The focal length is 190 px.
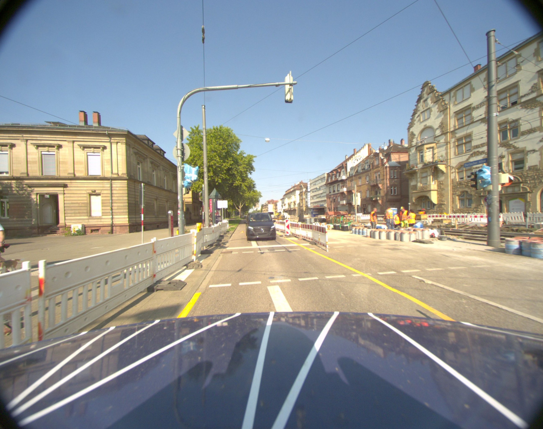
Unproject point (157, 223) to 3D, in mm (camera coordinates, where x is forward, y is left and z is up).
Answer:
(24453, 14744, -914)

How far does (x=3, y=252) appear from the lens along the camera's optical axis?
5.04 metres

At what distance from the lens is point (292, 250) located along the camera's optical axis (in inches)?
364

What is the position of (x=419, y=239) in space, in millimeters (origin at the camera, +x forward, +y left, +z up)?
(9678, -7448, -1183)

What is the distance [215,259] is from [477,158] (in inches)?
1330

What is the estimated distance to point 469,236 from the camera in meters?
13.1

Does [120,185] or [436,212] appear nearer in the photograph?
[120,185]

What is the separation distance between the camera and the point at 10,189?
16922 millimetres

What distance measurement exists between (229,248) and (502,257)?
1090 centimetres

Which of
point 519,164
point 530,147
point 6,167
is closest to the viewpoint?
point 6,167

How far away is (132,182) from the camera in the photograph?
755 inches

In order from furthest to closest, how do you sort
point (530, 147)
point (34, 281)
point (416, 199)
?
1. point (416, 199)
2. point (530, 147)
3. point (34, 281)

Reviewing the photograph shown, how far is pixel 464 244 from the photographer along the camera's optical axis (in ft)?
30.4

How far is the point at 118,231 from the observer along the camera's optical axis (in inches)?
715

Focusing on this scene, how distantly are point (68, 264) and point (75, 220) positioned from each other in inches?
606

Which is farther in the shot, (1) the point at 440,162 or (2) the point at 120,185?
(1) the point at 440,162

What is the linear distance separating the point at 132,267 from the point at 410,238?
37.3 ft

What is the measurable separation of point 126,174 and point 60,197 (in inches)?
235

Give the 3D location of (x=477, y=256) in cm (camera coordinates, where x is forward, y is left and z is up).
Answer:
(697, -751, -147)

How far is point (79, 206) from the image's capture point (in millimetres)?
17717

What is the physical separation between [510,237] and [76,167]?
1325 inches

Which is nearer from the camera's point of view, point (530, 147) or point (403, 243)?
point (403, 243)

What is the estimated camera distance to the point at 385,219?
11.7 metres
